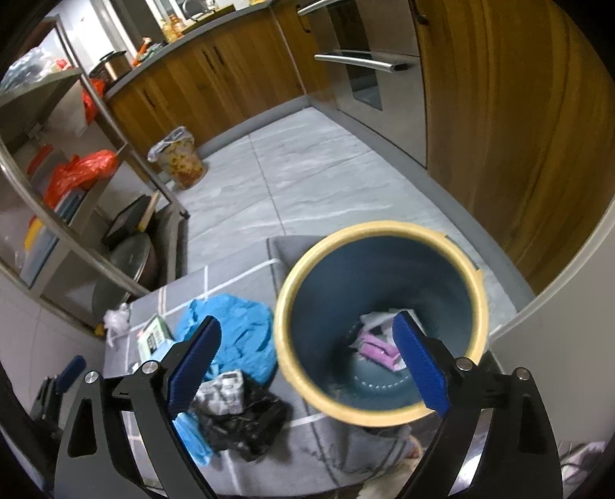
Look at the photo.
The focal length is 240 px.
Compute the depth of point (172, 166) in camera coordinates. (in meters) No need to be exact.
1.03 meters

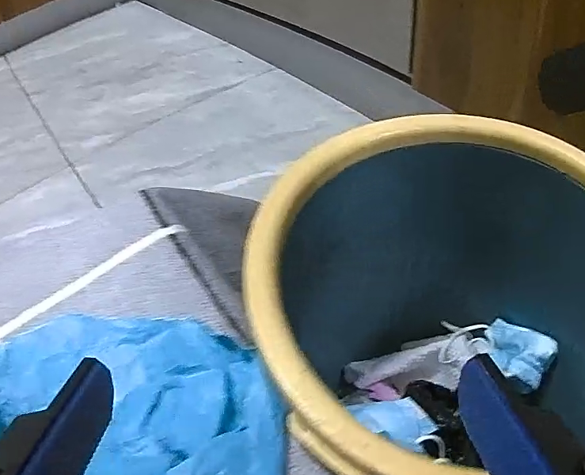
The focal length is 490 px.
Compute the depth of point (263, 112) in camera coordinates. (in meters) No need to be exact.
0.82 meters

